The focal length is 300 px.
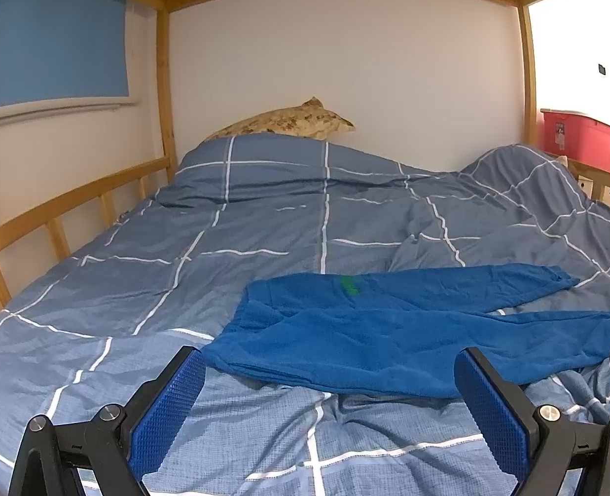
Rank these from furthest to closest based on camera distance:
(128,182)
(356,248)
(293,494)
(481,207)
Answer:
(128,182), (481,207), (356,248), (293,494)

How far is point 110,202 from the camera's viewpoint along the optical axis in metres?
0.962

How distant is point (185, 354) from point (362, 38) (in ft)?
4.927

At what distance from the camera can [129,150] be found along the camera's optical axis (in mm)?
1176

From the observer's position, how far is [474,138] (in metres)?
1.262

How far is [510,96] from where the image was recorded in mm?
1154

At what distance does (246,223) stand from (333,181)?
0.385m

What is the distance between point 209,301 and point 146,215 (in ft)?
1.824

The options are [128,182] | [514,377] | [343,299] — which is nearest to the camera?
[514,377]

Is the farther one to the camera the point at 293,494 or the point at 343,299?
the point at 343,299

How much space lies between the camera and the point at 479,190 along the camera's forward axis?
962mm

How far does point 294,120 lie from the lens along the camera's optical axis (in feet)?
3.443

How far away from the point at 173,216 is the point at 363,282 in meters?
0.618

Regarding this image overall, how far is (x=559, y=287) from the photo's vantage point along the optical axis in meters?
0.404

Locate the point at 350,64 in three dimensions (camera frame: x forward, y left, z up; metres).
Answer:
(1.211, -0.195, 0.853)

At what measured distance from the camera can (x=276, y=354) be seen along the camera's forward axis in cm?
34.1

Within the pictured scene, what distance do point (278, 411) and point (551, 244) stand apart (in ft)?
2.365

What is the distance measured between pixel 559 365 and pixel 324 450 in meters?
0.288

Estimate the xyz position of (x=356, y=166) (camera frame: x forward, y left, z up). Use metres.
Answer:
(1.083, -0.188, 0.302)

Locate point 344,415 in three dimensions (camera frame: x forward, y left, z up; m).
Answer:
(0.275, -0.038, -0.171)

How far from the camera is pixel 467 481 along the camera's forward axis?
0.546ft

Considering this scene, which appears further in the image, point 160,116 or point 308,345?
point 160,116

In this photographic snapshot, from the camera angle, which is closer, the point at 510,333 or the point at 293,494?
the point at 293,494
